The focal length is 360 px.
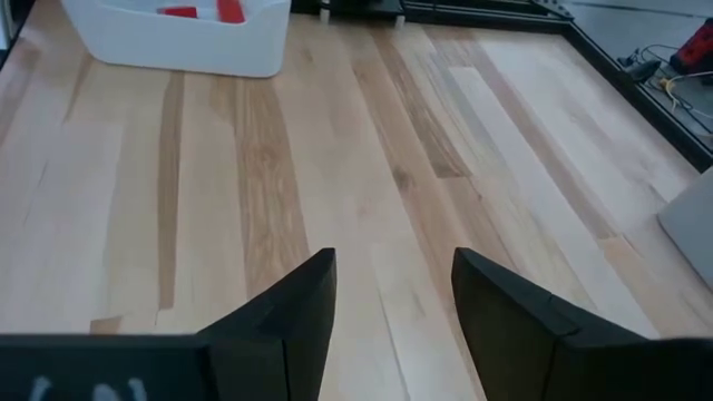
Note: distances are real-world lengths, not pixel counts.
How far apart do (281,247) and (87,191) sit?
14.5 cm

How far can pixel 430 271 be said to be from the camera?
0.912 ft

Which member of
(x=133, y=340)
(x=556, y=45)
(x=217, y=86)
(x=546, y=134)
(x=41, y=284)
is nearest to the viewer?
(x=133, y=340)

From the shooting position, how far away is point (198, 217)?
26.4cm

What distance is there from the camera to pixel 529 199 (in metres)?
0.35

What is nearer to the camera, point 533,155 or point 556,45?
point 533,155

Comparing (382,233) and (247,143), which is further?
(247,143)

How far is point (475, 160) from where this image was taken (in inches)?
14.43

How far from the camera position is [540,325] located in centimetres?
6.2

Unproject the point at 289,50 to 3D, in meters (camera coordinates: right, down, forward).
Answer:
(-0.083, -0.175, 0.415)

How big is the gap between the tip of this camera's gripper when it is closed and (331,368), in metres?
0.14

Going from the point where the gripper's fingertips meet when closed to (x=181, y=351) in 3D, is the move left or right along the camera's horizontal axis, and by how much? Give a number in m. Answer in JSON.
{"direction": "left", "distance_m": 0.028}

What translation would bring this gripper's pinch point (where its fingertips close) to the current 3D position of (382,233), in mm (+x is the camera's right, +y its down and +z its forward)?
(6, 6, 181)

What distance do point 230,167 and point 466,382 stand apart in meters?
0.24

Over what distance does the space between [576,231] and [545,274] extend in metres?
0.07

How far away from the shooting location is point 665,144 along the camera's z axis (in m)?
0.47

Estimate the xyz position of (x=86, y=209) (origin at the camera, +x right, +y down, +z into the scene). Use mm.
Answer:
(-191, 5, 249)

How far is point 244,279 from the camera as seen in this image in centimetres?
24.3

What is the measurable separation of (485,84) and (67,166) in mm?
442

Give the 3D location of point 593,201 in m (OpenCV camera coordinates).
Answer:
(0.237, -0.002, 0.368)

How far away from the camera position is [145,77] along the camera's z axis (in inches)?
13.37

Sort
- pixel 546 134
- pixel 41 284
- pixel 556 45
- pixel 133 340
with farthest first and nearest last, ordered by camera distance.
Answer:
pixel 556 45, pixel 546 134, pixel 41 284, pixel 133 340

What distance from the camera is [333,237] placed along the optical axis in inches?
10.96

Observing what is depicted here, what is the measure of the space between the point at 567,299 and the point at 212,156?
31.2 centimetres

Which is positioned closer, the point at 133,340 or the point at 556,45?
the point at 133,340

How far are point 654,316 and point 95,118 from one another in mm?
491

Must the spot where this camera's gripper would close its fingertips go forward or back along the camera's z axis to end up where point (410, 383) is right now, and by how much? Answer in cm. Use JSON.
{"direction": "forward", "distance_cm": 11.6}
